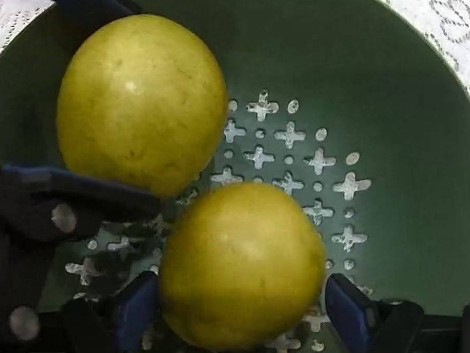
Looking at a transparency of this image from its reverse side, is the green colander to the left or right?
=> left
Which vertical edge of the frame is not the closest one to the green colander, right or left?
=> left
